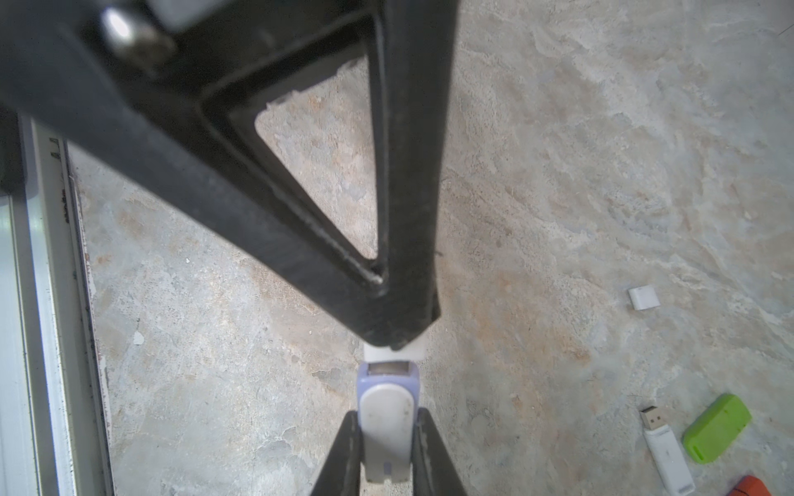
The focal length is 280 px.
### How much must you move, and which ways, to put your fingers on the usb drive at pixel (x=387, y=387)?
right: 0.0 centimetres, then up: 2.3 centimetres, then back: 0.7 centimetres

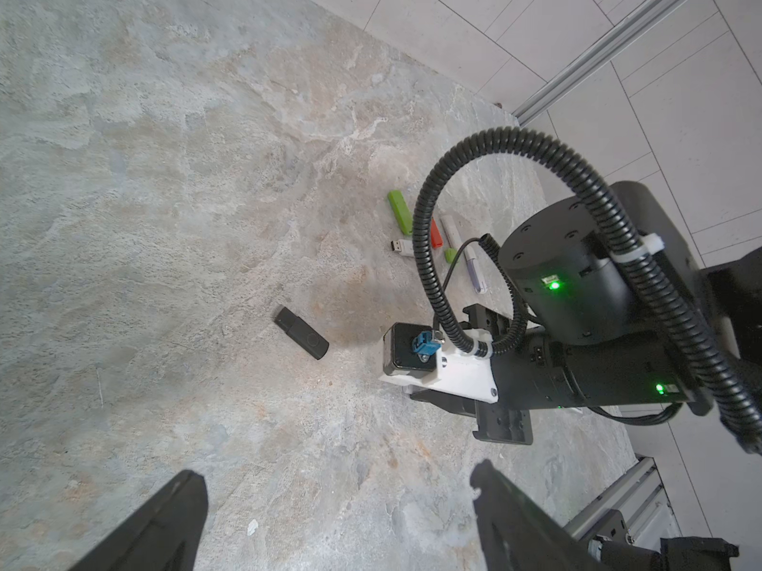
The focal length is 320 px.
### How much must you move, and which ways, to put your fingers on the green drive at pixel (x=398, y=212)?
right: 7.0 centimetres, then up: 0.0 centimetres, then forward: 33.2 centimetres

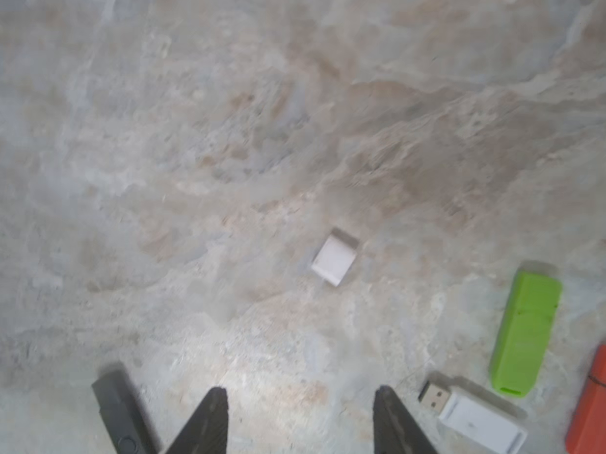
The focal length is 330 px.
### How much must you move, and which ways, to put your fingers on the white usb drive?
right: 9.1 centimetres, then down: 8.0 centimetres, then forward: 4.8 centimetres

